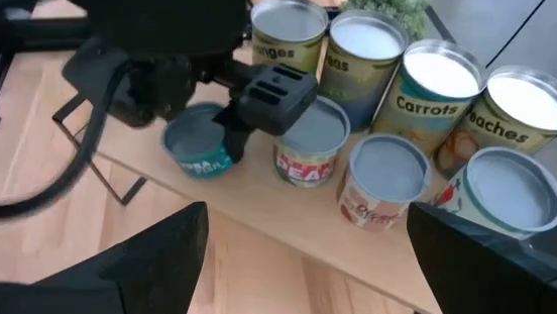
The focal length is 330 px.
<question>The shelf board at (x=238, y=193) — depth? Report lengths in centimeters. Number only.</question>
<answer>29.7</answer>
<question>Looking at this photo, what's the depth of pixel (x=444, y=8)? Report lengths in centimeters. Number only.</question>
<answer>231.6</answer>
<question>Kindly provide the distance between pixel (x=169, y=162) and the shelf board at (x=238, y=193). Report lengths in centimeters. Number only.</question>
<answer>7.5</answer>
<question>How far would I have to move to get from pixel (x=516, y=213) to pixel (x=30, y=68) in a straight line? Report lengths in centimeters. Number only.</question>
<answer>71.5</answer>
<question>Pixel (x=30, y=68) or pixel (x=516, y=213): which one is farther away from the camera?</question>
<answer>pixel (x=30, y=68)</answer>
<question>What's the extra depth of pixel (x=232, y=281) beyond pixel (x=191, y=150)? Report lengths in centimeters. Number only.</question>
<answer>11.4</answer>
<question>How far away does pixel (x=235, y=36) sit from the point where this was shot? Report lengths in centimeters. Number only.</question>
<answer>13.2</answer>
